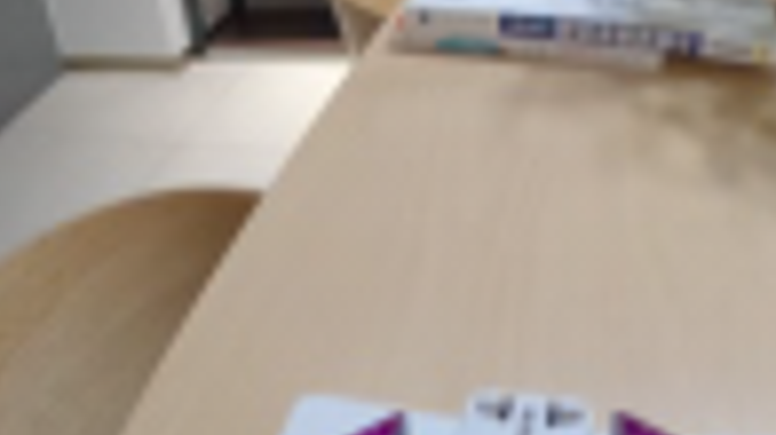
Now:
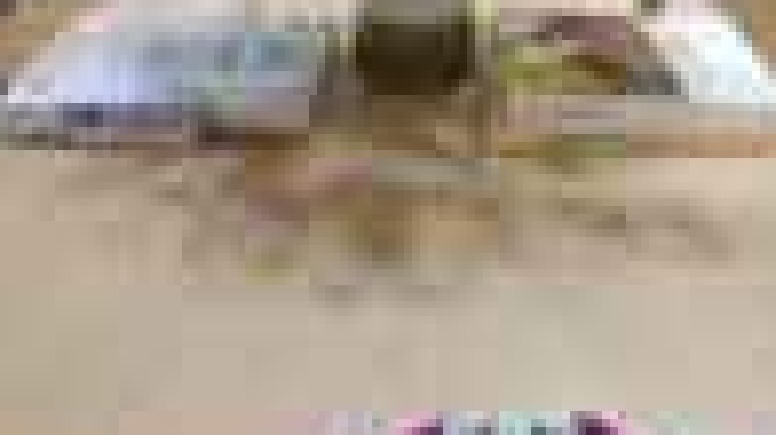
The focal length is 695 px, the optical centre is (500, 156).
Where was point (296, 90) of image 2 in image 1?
[769, 26]
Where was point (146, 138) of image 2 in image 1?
[606, 58]
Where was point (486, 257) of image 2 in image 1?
out of view
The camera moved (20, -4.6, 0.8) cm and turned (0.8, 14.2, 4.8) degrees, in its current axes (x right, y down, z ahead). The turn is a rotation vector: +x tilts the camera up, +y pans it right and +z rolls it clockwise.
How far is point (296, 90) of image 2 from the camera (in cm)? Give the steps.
Same point in image 1: (769, 26)
Lens distortion: too large to triangulate
Estimated depth ~ 46.2 cm
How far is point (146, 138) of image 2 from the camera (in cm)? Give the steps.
Same point in image 1: (606, 58)
Lens distortion: too large to triangulate
Estimated depth ~ 44.3 cm
